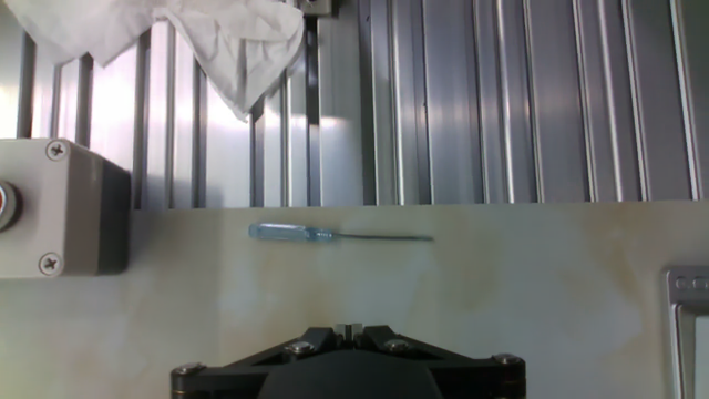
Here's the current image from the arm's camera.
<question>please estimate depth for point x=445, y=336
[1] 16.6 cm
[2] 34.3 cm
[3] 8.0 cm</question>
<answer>2</answer>
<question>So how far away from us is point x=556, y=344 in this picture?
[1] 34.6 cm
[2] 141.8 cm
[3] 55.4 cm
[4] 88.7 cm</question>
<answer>1</answer>
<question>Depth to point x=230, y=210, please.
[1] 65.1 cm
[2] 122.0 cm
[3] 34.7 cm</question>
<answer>3</answer>
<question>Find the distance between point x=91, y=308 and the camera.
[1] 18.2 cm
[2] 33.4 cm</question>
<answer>2</answer>
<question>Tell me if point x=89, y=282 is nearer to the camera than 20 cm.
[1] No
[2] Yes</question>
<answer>1</answer>
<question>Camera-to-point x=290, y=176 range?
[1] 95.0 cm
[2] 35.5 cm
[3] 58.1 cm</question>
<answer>2</answer>
